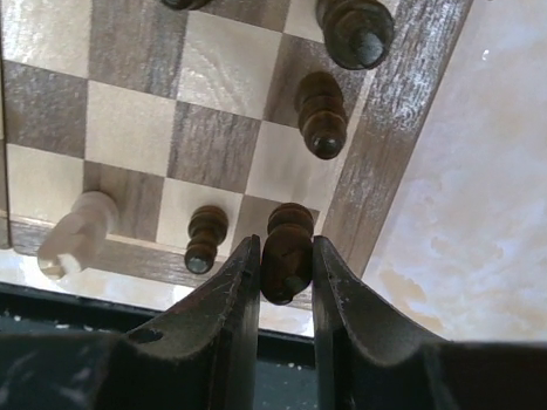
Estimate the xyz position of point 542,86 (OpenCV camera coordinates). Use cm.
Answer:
(10.7, -4.7, 17.3)

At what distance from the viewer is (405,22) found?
14.2cm

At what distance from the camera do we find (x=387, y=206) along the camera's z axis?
0.581 feet

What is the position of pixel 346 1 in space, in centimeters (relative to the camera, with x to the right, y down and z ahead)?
(1.7, -4.6, 10.1)

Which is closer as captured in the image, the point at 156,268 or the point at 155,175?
the point at 155,175

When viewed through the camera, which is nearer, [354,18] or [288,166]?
[354,18]

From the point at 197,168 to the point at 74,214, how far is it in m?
0.046

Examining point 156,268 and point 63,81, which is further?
point 156,268

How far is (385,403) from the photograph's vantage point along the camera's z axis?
0.165 ft

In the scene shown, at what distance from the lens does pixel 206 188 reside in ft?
0.575

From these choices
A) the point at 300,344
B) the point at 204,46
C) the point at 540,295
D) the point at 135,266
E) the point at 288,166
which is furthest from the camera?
the point at 300,344

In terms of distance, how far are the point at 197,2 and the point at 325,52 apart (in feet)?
0.145

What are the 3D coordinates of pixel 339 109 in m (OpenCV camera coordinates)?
(0.019, -0.028, 0.131)

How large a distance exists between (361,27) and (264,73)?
0.206 ft

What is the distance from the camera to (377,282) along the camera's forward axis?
0.228 m

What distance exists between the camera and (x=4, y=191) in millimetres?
180

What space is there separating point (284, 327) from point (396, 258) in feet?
0.233

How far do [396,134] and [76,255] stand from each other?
0.115m

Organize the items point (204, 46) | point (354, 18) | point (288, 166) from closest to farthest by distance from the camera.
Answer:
point (354, 18), point (204, 46), point (288, 166)

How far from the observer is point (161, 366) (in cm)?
4.3

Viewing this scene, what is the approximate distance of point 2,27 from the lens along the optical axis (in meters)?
0.148

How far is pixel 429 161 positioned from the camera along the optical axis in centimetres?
19.2

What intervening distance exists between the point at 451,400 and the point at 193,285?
177 mm
